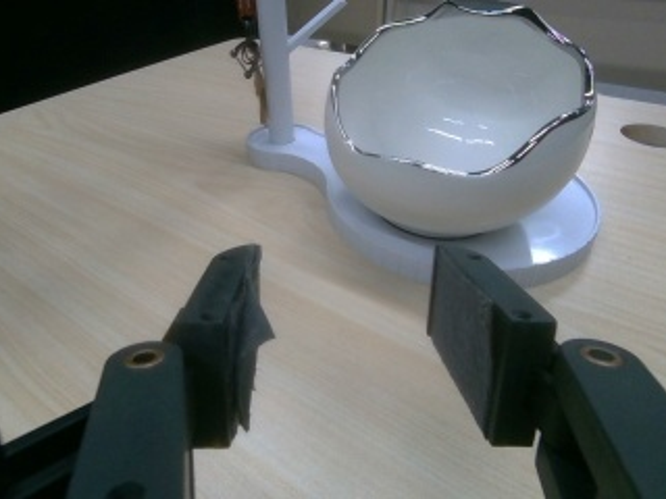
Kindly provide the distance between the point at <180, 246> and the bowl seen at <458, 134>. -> 7.1in
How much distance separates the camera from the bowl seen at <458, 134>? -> 11.0in
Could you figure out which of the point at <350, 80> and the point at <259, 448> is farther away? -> The point at <350, 80>
